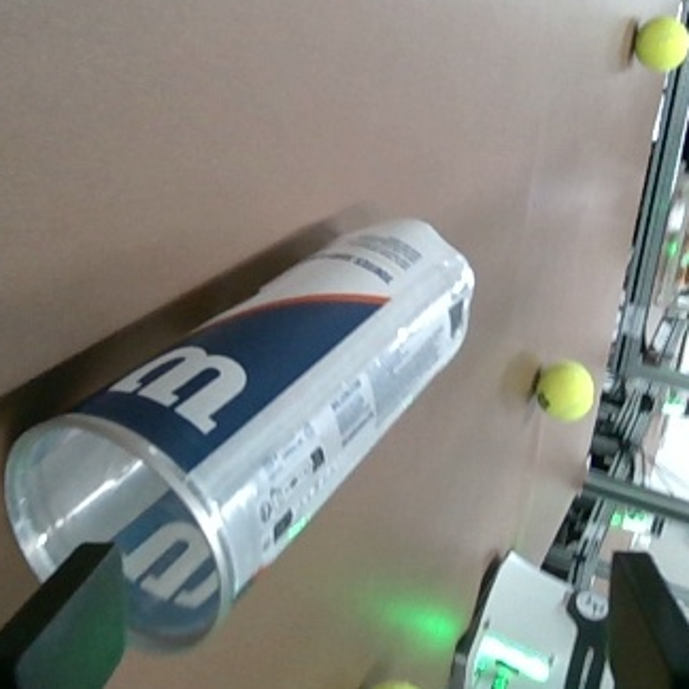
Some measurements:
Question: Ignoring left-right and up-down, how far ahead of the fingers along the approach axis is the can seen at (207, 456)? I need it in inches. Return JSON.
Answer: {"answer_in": 2.6}

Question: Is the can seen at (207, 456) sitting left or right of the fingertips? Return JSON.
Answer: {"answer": "left"}

